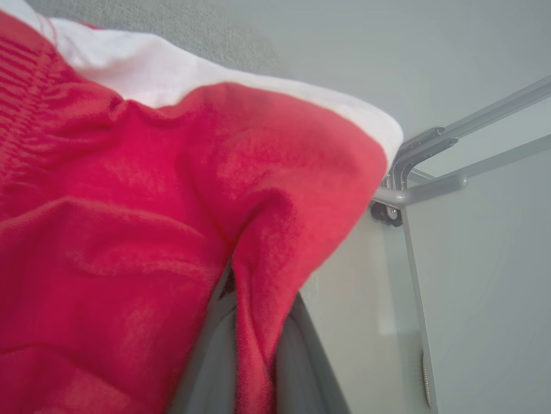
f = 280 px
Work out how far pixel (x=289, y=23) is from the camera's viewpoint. 46.4 cm
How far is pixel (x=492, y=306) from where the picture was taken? 55.5 cm
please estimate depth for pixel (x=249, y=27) 20.8 cm
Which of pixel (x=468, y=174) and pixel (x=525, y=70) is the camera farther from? pixel (x=468, y=174)
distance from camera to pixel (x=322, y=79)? 56.2 cm
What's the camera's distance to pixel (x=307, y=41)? 49.0 cm
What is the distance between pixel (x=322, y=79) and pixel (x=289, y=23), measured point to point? 13.1 cm
